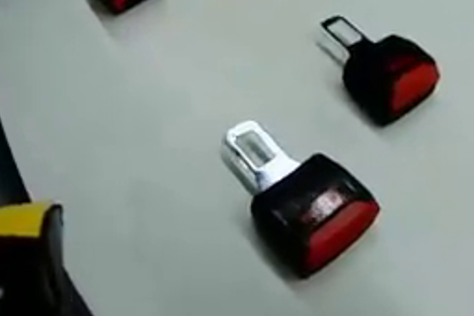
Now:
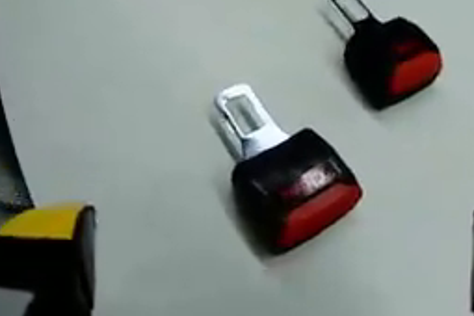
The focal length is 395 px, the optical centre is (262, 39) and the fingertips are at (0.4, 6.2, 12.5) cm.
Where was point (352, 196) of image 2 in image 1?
[370, 212]
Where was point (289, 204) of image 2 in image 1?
[310, 227]
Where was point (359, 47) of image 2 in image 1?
[356, 69]
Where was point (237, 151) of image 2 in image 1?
[252, 184]
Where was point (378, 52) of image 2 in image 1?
[375, 72]
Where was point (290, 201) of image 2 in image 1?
[310, 224]
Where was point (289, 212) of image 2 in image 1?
[310, 236]
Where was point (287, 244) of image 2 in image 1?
[312, 266]
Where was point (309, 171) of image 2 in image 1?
[324, 194]
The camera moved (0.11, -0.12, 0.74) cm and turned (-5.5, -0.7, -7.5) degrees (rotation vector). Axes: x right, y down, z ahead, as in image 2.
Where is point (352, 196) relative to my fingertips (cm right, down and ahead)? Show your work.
Same point in image 1: (370, 212)
Lens distortion: too large to triangulate
Estimated depth: about 17.2 cm
Right of the camera: about 4.2 cm
Down from the camera: about 7.4 cm
From the fingertips = (right, down, depth) - fingertips = (4.2, 7.4, 17.2) - (0.4, 6.2, 12.5) = (3.8, 1.2, 4.7) cm
Between the fingers? no
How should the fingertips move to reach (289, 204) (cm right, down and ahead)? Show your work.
Same point in image 1: (310, 227)
Lens distortion: too large to triangulate
Estimated depth: about 16.2 cm
Right of the camera: about 1.2 cm
Down from the camera: about 7.2 cm
From the fingertips = (right, down, depth) - fingertips = (1.2, 7.2, 16.2) - (0.4, 6.2, 12.5) = (0.8, 1.0, 3.7) cm
Between the fingers? no
